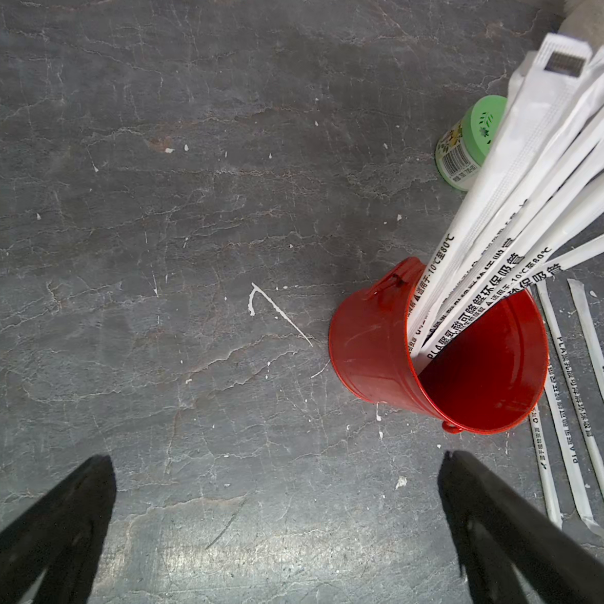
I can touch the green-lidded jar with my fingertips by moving 16.6 centimeters to the right, 5.1 centimeters up and 26.9 centimeters forward.
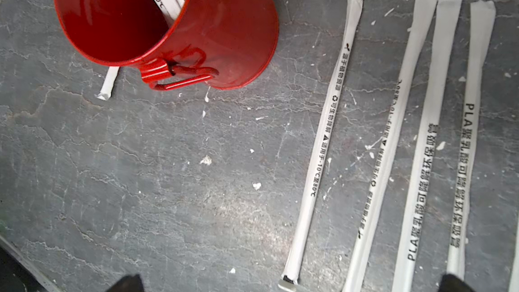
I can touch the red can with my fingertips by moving 4.6 centimeters to the left, 4.3 centimeters up and 11.5 centimeters forward.
